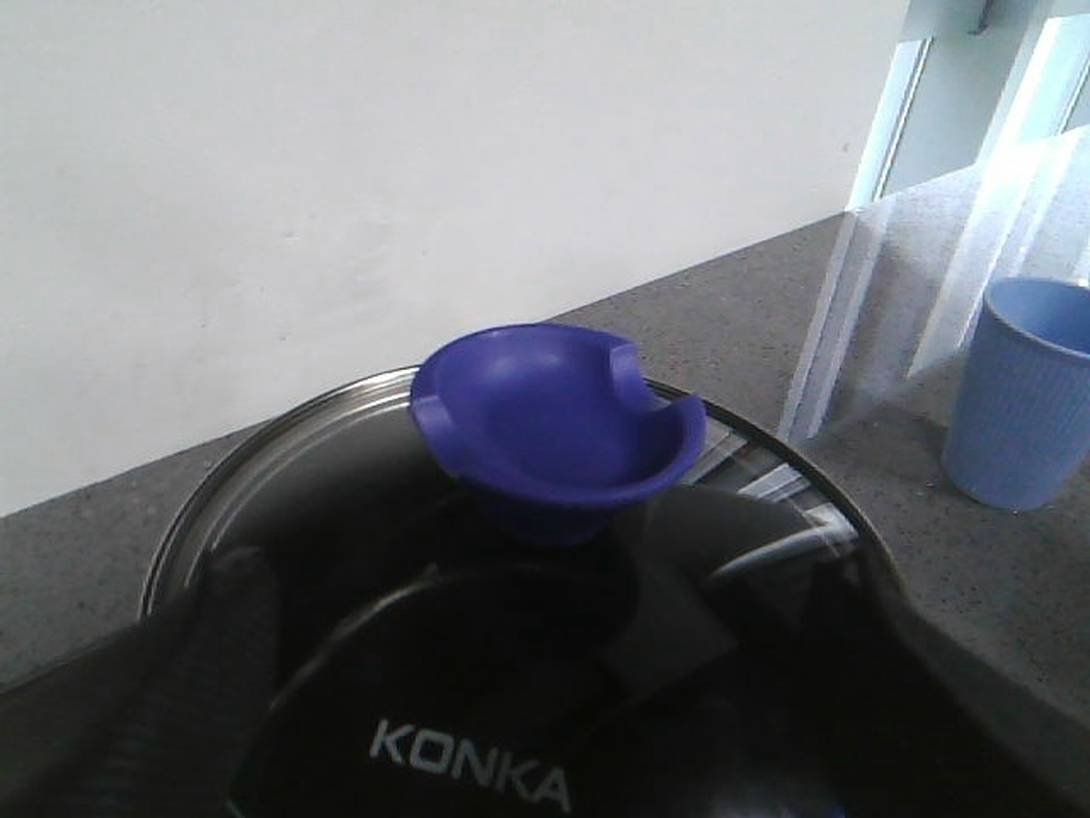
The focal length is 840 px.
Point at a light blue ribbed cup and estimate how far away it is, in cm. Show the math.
Pixel: (1019, 426)
Edges: (1001, 507), (1060, 281)
Size in the image = √((1060 − 1001)² + (507 − 281)²) = 234 px
Actual size ≈ 11.8 cm
Depth = focal length × actual size ÷ size in the image = 840 × 11.8 ÷ 234 = 42.4 cm
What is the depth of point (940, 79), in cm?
143.0
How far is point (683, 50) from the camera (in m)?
0.521
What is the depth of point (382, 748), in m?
0.147
